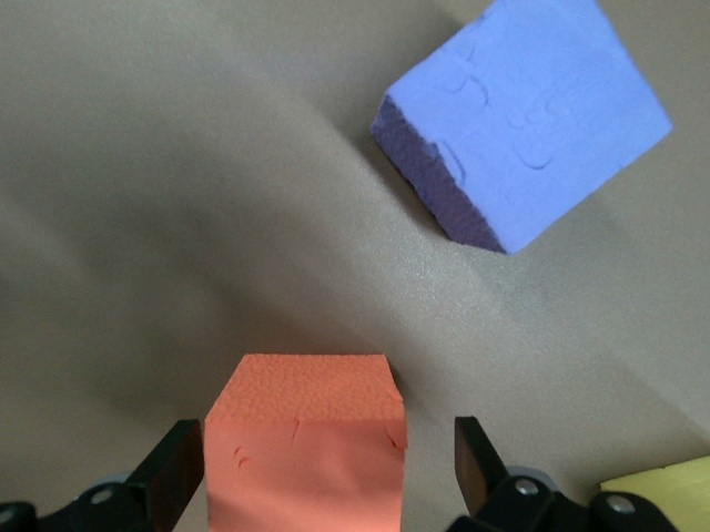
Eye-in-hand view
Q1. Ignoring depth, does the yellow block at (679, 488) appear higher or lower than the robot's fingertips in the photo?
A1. In the photo, the yellow block at (679, 488) appears lower than the robot's fingertips.

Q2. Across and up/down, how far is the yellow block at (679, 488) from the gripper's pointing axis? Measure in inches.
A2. The in-plane displacement from the gripper axis to the yellow block at (679, 488) amounts to 5.8 in to the right and 1.4 in down.

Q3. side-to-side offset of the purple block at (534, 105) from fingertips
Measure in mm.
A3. For the purple block at (534, 105): 58 mm to the right.

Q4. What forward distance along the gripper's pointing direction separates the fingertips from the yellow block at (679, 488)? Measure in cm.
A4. Looks like 1.0 cm.

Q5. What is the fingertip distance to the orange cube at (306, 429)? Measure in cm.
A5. Around 4.6 cm, I'd say.

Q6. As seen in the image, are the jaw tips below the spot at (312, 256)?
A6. Yes.

